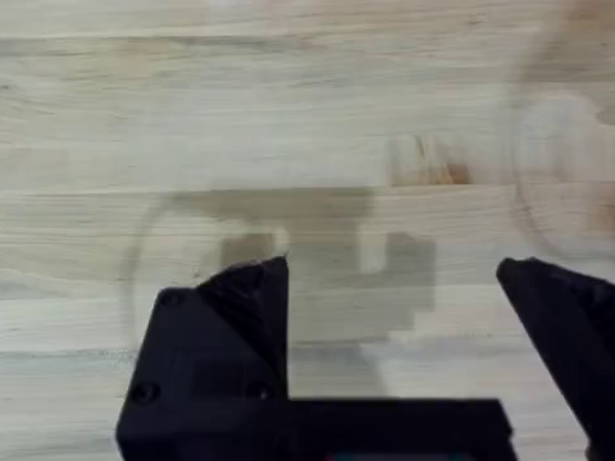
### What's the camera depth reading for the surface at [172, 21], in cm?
41.0

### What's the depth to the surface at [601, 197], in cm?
44.0

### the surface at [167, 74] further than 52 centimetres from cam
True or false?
False.

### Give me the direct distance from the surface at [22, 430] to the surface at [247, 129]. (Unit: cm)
33.2

